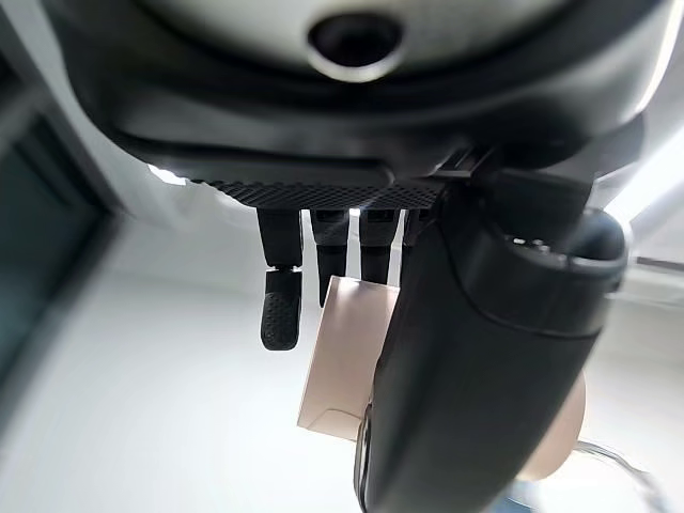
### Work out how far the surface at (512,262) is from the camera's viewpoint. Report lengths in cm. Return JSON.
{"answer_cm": 6.5}

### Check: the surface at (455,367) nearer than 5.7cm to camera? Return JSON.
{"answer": false}

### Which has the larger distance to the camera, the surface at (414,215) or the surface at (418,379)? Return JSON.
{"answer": "surface at (414,215)"}

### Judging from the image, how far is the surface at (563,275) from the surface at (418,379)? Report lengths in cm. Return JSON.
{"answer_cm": 4.3}

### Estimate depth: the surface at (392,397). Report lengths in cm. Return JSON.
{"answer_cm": 9.4}

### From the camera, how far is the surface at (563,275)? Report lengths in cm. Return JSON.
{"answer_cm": 6.2}

